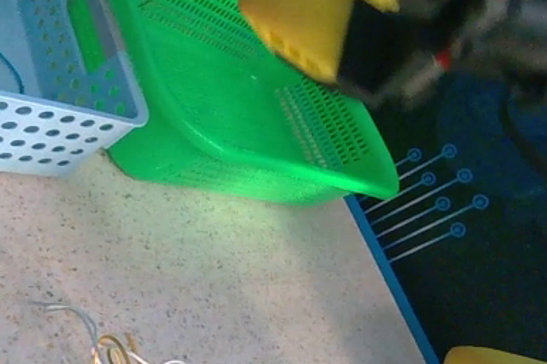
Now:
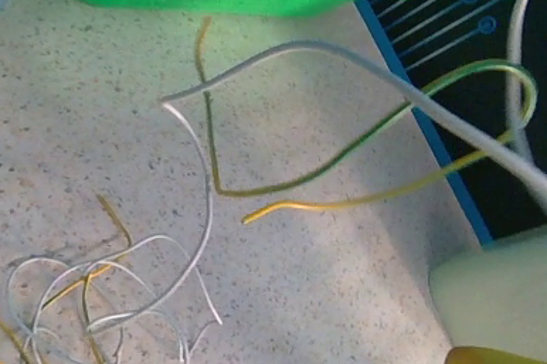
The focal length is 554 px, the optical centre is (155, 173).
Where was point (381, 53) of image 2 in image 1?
[367, 244]
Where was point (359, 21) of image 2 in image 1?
[348, 215]
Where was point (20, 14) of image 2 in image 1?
[79, 179]
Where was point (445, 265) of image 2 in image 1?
out of view
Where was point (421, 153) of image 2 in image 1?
[403, 338]
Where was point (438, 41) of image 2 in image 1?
[417, 239]
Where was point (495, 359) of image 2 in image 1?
on the gripper
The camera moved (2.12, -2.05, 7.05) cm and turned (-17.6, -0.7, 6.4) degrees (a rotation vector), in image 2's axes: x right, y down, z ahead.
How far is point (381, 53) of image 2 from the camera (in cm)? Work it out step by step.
Match in image 1: (367, 244)
Lens distortion: small
Without the rotation = (367, 244) rotated by (17.6, 0.7, -6.4) degrees = (375, 47)
Shift in x = 375 − 381 = -6 px, too small to triangulate
Depth by eye ≈ 63.0 cm
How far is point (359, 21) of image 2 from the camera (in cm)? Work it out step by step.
Match in image 1: (348, 215)
Lens distortion: small
Without the rotation = (348, 215) rotated by (17.6, 0.7, -6.4) degrees = (356, 19)
Shift in x = 356 − 359 = -3 px, too small to triangulate
Depth by eye ≈ 60.6 cm
